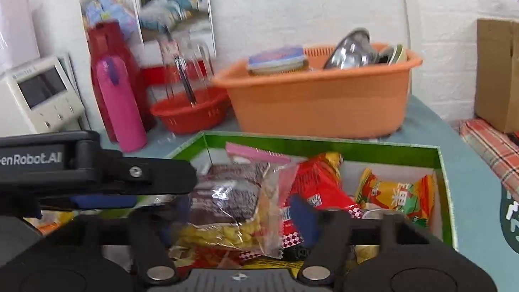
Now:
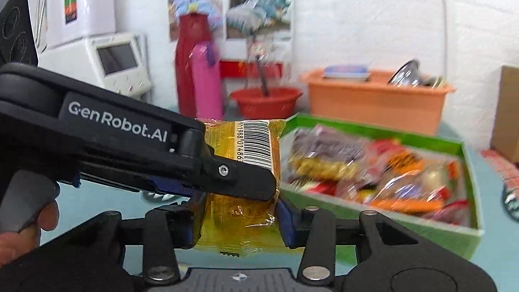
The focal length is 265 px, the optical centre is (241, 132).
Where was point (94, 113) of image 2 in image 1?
moved
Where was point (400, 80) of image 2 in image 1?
[342, 59]
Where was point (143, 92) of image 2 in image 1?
[77, 116]
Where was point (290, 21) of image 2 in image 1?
[207, 9]
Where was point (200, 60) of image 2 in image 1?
[105, 76]
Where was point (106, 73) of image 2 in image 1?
[30, 107]
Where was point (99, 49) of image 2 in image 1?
[20, 83]
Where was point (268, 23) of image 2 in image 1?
[184, 16]
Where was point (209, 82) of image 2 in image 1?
[121, 98]
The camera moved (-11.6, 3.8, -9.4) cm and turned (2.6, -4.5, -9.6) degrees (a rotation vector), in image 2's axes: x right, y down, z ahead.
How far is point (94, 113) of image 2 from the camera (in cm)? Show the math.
Match in image 1: it moved, so can't triangulate
Depth by eye: about 7.0 cm
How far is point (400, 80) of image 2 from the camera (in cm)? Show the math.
Match in image 1: (342, 59)
Lens distortion: too large to triangulate
Depth by eye: about 40.2 cm
